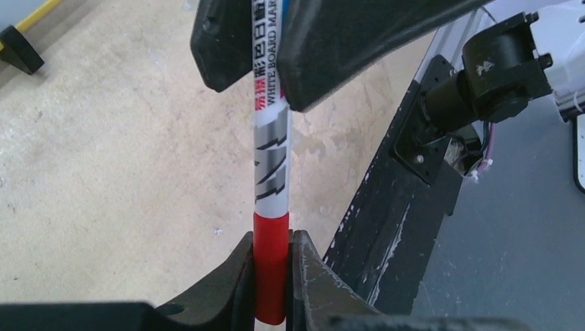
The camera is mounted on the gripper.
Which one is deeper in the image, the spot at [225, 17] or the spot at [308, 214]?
The spot at [308, 214].
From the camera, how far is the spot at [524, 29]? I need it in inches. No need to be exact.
13 inches.
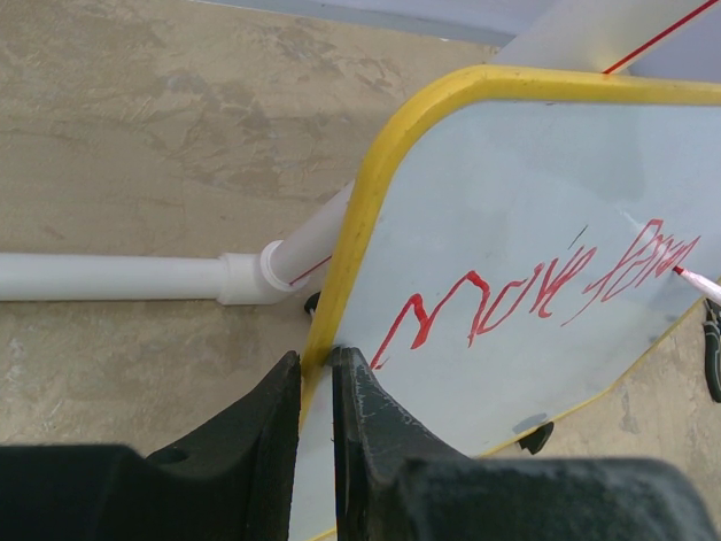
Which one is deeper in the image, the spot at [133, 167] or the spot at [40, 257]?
The spot at [133, 167].
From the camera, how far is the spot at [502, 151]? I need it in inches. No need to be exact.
5 inches.
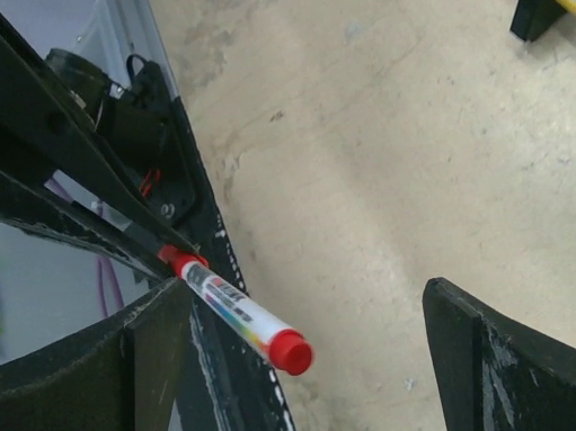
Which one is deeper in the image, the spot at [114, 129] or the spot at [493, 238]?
The spot at [114, 129].
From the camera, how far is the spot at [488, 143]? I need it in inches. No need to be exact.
11 inches.
